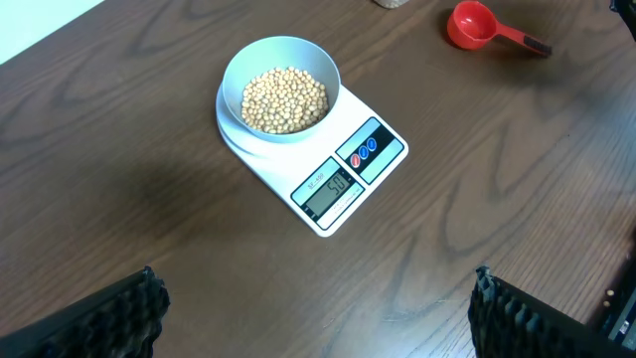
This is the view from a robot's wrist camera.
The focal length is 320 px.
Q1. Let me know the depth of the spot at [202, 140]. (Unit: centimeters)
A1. 39.4 centimeters

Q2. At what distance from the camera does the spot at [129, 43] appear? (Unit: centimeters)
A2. 43.6 centimeters

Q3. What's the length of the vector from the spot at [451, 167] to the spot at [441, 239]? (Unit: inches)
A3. 3.6 inches

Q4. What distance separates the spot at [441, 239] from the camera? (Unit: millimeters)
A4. 366 millimeters

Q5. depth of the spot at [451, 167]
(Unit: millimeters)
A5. 395 millimeters

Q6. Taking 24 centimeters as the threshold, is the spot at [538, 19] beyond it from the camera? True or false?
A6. True

